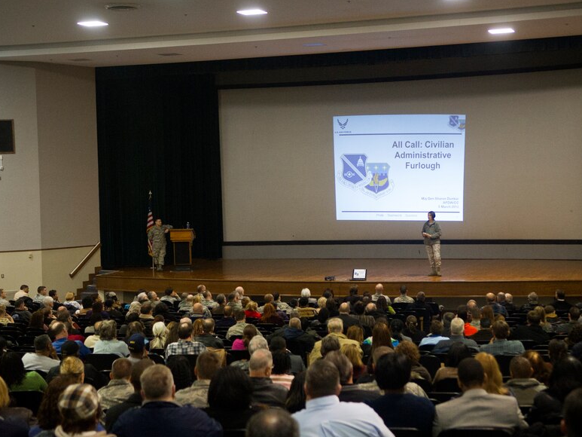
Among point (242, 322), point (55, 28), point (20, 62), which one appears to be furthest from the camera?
point (20, 62)

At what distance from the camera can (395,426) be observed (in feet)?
12.6

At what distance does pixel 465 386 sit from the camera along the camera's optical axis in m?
4.01

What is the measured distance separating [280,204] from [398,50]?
504 cm

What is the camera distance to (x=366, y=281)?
44.8 ft

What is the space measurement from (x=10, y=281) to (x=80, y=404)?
546 inches

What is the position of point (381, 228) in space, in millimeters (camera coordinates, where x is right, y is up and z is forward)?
(2046, -230, 17918)

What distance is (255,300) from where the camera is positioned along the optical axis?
14.5 meters

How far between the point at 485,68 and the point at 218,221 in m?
7.11

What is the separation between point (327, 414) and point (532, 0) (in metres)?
10.5

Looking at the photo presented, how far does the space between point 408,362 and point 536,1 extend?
9.80 m

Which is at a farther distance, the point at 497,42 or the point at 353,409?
the point at 497,42

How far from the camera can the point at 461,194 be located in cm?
1720

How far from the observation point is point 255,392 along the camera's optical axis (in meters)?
4.43

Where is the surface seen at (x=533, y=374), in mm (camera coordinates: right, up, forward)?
(1510, -968, 4944)

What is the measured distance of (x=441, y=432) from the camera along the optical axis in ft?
11.9

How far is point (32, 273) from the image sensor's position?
16.3 meters

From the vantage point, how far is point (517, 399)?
462 cm

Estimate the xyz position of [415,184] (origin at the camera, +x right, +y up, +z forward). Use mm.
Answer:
(2724, 731, 17260)

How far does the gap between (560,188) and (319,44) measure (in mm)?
6125

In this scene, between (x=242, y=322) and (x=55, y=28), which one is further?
(x=55, y=28)

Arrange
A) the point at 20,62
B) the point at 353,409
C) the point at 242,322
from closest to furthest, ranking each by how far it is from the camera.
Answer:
the point at 353,409 → the point at 242,322 → the point at 20,62

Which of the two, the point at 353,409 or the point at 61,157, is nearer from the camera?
the point at 353,409
